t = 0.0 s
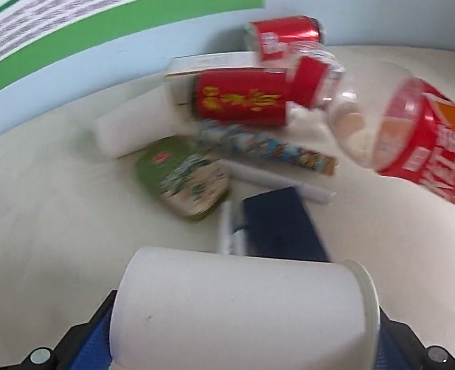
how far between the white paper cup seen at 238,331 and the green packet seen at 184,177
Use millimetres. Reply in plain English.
My estimate is 198 millimeters.
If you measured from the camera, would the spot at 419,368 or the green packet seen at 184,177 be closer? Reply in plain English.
I'd say the spot at 419,368.
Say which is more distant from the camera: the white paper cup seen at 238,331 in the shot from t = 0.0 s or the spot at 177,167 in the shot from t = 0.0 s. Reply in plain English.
The spot at 177,167 in the shot from t = 0.0 s sits farther back.
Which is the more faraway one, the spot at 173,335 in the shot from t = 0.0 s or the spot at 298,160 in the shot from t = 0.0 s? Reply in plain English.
The spot at 298,160 in the shot from t = 0.0 s sits farther back.
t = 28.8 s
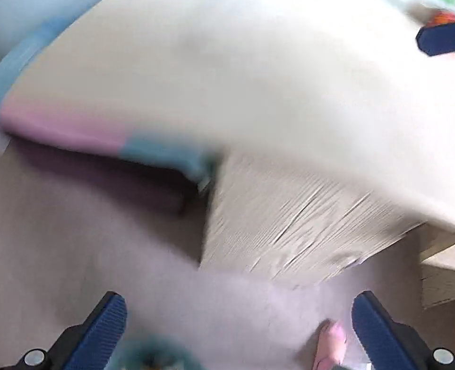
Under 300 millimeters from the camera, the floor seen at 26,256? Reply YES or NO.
NO
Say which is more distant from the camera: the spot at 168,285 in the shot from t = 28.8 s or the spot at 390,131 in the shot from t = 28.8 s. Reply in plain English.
The spot at 168,285 in the shot from t = 28.8 s.
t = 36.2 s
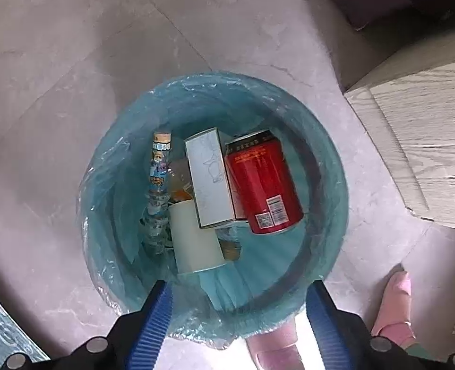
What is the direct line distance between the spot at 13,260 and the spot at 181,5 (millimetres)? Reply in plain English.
Best guess: 584 millimeters.
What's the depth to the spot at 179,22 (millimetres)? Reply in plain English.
It's roughly 490 millimeters from the lens.
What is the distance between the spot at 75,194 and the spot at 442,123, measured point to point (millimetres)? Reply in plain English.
About 636 millimeters, straight-line.
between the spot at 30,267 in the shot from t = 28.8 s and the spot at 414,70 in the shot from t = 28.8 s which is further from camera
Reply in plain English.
The more distant is the spot at 30,267 in the shot from t = 28.8 s.
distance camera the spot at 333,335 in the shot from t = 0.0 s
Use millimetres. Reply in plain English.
About 81 millimeters.
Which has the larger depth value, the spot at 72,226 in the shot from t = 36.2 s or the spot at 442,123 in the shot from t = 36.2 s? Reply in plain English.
I'd go with the spot at 72,226 in the shot from t = 36.2 s.
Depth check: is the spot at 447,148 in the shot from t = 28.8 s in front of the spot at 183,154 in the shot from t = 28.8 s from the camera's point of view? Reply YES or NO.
YES
